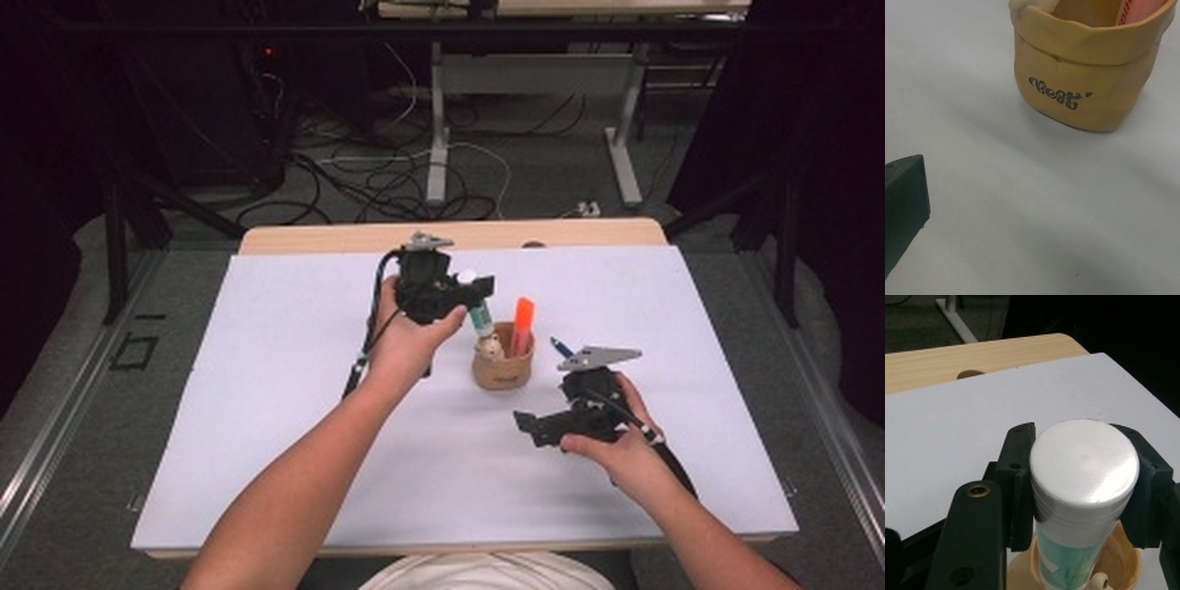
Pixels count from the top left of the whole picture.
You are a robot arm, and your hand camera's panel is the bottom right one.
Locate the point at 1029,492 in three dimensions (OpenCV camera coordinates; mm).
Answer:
(-1, 15, 86)

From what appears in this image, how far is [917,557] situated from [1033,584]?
104 mm

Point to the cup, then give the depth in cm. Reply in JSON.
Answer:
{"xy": [1121, 560], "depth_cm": 19.0}

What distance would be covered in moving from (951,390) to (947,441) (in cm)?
7.9

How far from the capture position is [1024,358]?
46.2 centimetres

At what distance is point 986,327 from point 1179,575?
5.642ft

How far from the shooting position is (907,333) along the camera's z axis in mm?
1414

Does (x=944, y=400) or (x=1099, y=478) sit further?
(x=944, y=400)

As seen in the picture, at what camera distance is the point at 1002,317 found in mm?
1730

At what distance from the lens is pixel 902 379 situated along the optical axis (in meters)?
0.364

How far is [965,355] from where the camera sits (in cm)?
42.9

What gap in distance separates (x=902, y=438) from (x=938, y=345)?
1271mm

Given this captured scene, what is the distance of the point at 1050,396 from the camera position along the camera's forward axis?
1.262 ft

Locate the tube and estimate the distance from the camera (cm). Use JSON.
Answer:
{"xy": [1082, 485], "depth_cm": 8.0}

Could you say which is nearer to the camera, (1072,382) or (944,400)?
(944,400)

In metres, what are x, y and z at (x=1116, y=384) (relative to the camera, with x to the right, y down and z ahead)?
(0.135, -0.092, 0.447)

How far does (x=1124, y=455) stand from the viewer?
0.087m

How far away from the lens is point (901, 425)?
11.61 inches

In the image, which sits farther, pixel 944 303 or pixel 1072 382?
pixel 944 303
